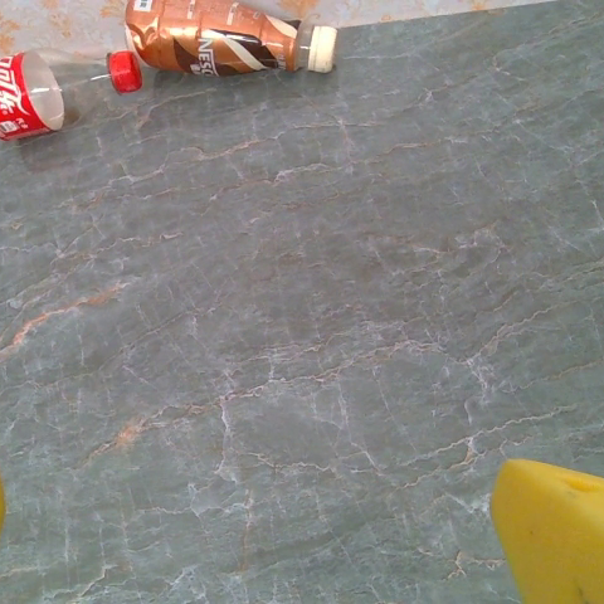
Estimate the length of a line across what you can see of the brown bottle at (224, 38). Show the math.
Actual span ≈ 16.2 cm
Edge pixels: (127, 38), (335, 38)
Span in pixels = 335 − 127 = 208 px
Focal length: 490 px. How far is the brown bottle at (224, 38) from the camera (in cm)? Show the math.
Depth = focal length × actual span ÷ span in pixels = 490 × 16.2 ÷ 208 = 38.2 cm
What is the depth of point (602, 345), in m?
0.270
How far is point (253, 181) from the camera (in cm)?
36.3
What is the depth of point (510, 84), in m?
0.356
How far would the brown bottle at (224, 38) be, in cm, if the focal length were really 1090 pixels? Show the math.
Depth = focal length × actual span ÷ span in pixels = 1090 × 16.2 ÷ 208 = 84.9 cm
